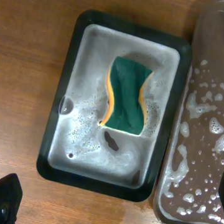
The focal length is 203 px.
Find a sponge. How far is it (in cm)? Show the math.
Pixel: (127, 96)
Edge pixels: (123, 130), (132, 60)
Size in the image = √((132 - 123)² + (130 - 60)²) = 71 px
Physical size ≈ 11.1 cm
Depth = focal length × physical size / size in the image = 203 × 11.1 / 71 = 31.7 cm
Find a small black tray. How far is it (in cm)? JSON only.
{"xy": [56, 134], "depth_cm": 34.1}
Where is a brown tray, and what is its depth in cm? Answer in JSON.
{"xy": [202, 143], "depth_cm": 36.3}
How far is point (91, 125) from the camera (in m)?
0.34
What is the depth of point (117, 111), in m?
0.32
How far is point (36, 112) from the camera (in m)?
0.34
